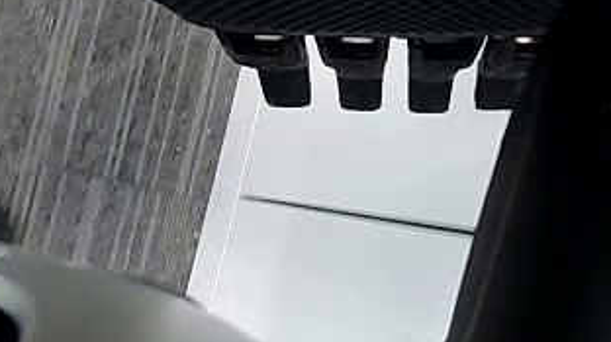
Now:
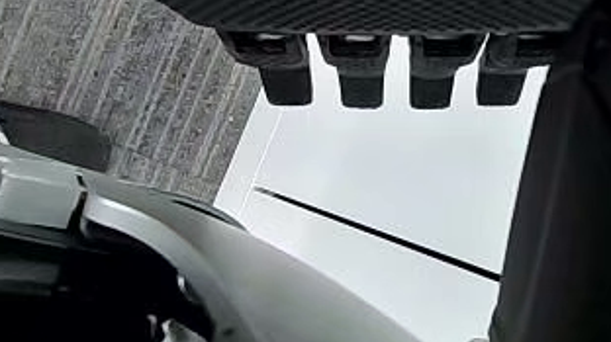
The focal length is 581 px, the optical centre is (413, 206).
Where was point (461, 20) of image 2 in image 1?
on the gripper
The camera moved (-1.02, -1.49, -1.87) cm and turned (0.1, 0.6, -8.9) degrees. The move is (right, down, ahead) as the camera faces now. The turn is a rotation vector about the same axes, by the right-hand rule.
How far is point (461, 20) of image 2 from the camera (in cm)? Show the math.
In image 1: it moves with the camera, so can't triangulate
Depth ~ 8.0 cm
